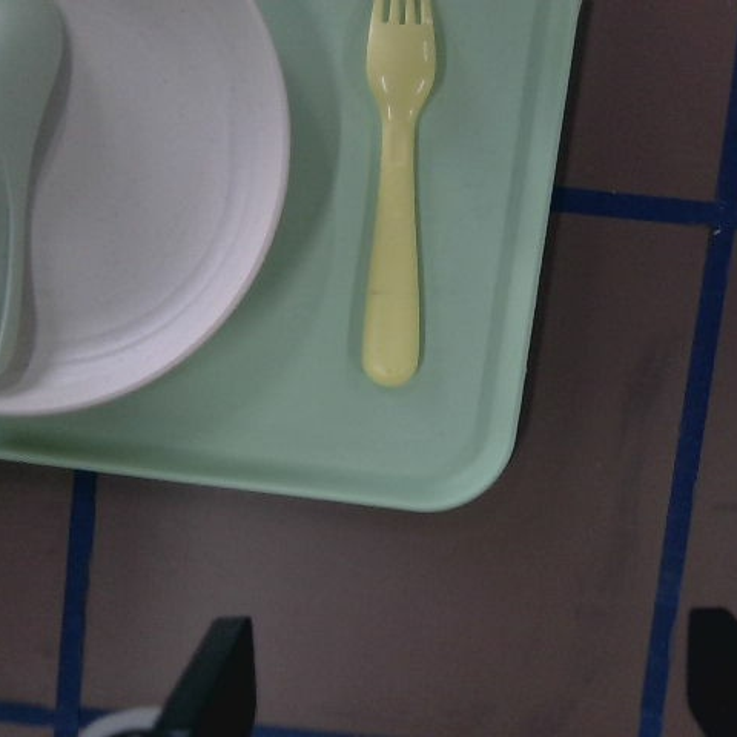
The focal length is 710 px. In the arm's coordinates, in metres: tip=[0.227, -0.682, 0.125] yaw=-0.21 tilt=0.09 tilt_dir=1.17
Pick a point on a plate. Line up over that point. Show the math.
Plate: at (166, 146)
Going straight down, the gripper lands at: (440, 510)
Error right in the image ≈ -0.101 m
Error up in the image ≈ 0.144 m
Image right, in the arm's axes = (cos(yaw), sin(yaw)) = (cos(-0.21), sin(-0.21)) = (0.978, -0.208)
Image up, in the arm's axes = (-sin(yaw), cos(yaw)) = (0.208, 0.978)
Move = error right × image right + error up × image up = -0.101 × (0.978, -0.208) + 0.144 × (0.208, 0.978) = (-0.069, 0.162) m
New position = tip + move = (0.227, -0.682) + (-0.069, 0.162) = (0.158, -0.520) m
Length of the move = √((-0.069)² + 0.162²) = 0.176 m
Already lined up (within 0.02 m)? 0.176 ≥ 0.02, so no
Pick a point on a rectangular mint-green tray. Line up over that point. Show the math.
Rectangular mint-green tray: at (275, 410)
Going straight down, the gripper lands at: (440, 510)
Error right in the image ≈ -0.064 m
Error up in the image ≈ 0.042 m
Image right, in the arm's axes = (cos(yaw), sin(yaw)) = (cos(-0.21), sin(-0.21)) = (0.978, -0.208)
Image up, in the arm's axes = (-sin(yaw), cos(yaw)) = (0.208, 0.978)
Move = error right × image right + error up × image up = -0.064 × (0.978, -0.208) + 0.042 × (0.208, 0.978) = (-0.054, 0.054) m
New position = tip + move = (0.227, -0.682) + (-0.054, 0.054) = (0.173, -0.628) m
Length of the move = √((-0.054)² + 0.054²) = 0.076 m
Already lined up (within 0.02 m)? 0.076 ≥ 0.02, so no
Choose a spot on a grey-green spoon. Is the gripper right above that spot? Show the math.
Grey-green spoon: at (13, 45)
Going straight down, the gripper lands at: (440, 510)
Error right in the image ≈ -0.149 m
Error up in the image ≈ 0.176 m
Image right, in the arm's axes = (cos(yaw), sin(yaw)) = (cos(-0.21), sin(-0.21)) = (0.978, -0.208)
Image up, in the arm's axes = (-sin(yaw), cos(yaw)) = (0.208, 0.978)
Move = error right × image right + error up × image up = -0.149 × (0.978, -0.208) + 0.176 × (0.208, 0.978) = (-0.109, 0.203) m
New position = tip + move = (0.227, -0.682) + (-0.109, 0.203) = (0.118, -0.479) m
Length of the move = √((-0.109)² + 0.203²) = 0.230 m
Lined up (within 0.02 m)? 0.230 ≥ 0.02, so no
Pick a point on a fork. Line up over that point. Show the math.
Fork: at (401, 65)
Going straight down, the gripper lands at: (440, 510)
Error right in the image ≈ -0.012 m
Error up in the image ≈ 0.170 m
Image right, in the arm's axes = (cos(yaw), sin(yaw)) = (cos(-0.21), sin(-0.21)) = (0.978, -0.208)
Image up, in the arm's axes = (-sin(yaw), cos(yaw)) = (0.208, 0.978)
Move = error right × image right + error up × image up = -0.012 × (0.978, -0.208) + 0.170 × (0.208, 0.978) = (0.024, 0.169) m
New position = tip + move = (0.227, -0.682) + (0.024, 0.169) = (0.251, -0.513) m
Length of the move = √(0.024² + 0.169²) = 0.171 m
Already lined up (within 0.02 m)? 0.171 ≥ 0.02, so no
